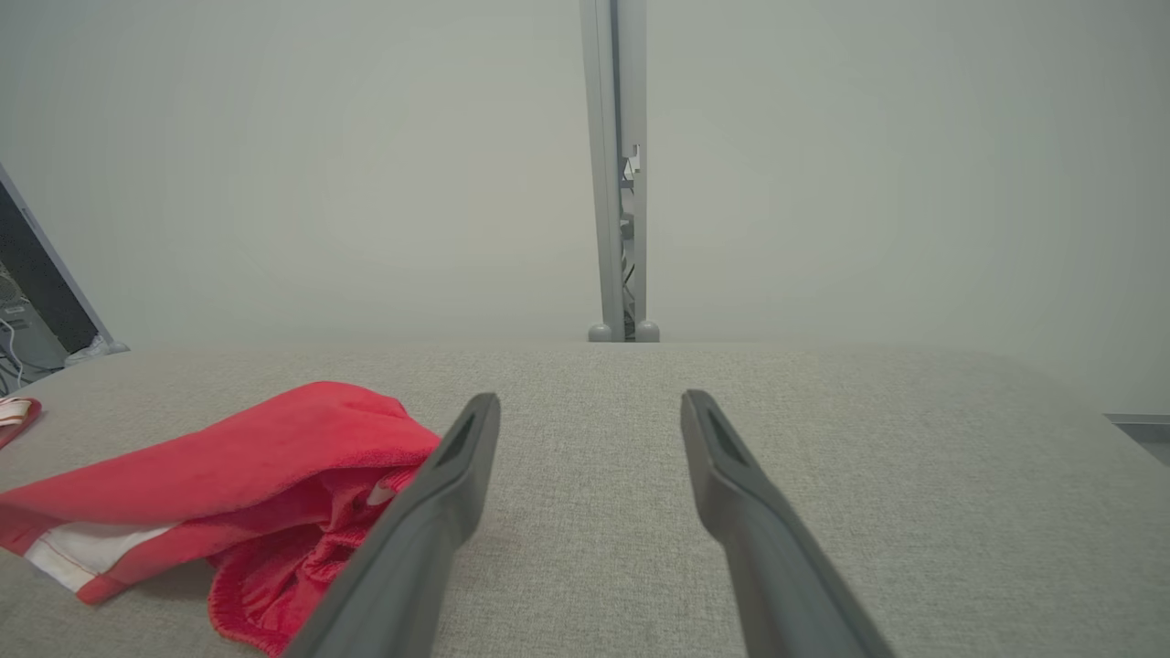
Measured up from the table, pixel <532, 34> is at 28 centimeters.
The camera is 20 centimeters above the table.
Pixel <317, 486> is 7 centimeters above the table.
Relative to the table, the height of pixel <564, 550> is 0 centimeters.
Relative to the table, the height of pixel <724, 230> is 4 centimeters.
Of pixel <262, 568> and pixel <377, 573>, pixel <377, 573> is higher.
